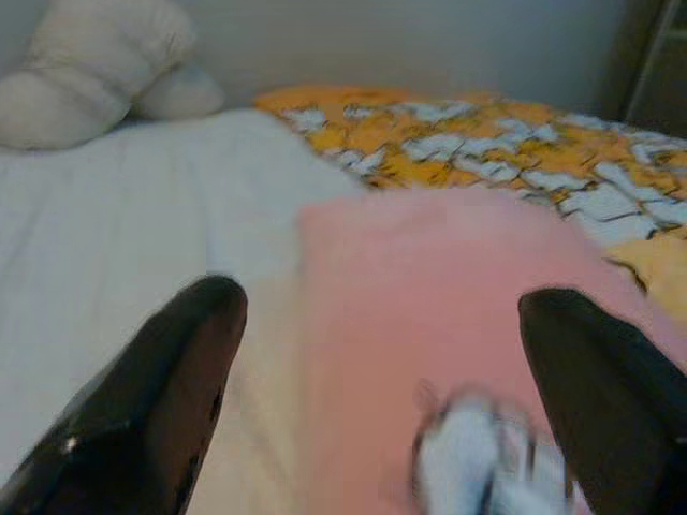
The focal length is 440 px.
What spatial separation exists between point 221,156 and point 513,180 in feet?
1.670

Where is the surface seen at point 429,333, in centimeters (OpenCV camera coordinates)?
(3.8, 3.4, 20.8)

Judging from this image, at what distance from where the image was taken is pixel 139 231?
54.1cm

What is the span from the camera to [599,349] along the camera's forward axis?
0.241ft

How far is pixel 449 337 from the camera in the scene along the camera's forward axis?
0.204 m

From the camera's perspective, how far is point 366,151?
81.7 centimetres

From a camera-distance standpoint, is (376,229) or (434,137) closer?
(376,229)

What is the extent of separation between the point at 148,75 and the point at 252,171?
0.373 metres

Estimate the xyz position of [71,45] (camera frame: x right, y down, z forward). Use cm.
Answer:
(-52.2, -40.6, 80.6)

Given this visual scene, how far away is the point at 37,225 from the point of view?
543mm

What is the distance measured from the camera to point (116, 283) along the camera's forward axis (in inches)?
17.68

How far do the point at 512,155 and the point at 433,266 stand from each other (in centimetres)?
67.9

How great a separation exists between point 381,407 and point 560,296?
0.109 meters

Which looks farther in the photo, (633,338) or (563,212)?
(563,212)

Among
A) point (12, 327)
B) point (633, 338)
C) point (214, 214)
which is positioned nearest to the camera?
point (633, 338)

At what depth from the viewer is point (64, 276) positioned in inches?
17.94

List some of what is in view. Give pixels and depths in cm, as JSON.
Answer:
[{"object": "pink pillow", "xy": [452, 323], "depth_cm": 21.1}]

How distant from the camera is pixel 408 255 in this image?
26.6 cm
